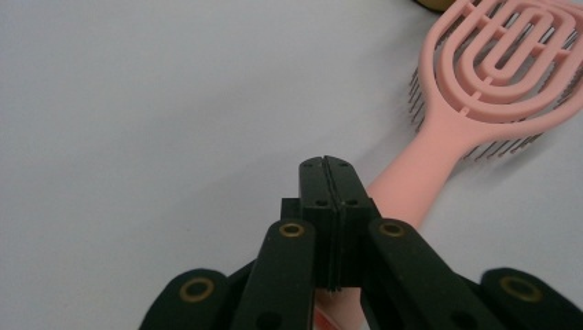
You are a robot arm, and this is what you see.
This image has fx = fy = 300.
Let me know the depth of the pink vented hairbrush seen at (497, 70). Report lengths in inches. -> 5.2 inches.
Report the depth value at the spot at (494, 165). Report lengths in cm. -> 15.0 centimetres.
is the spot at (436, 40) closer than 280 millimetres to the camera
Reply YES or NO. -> YES.
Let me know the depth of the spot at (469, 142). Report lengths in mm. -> 126 millimetres.
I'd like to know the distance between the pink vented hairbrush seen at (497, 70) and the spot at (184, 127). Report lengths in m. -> 0.152 metres.
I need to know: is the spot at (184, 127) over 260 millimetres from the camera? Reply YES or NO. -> NO.
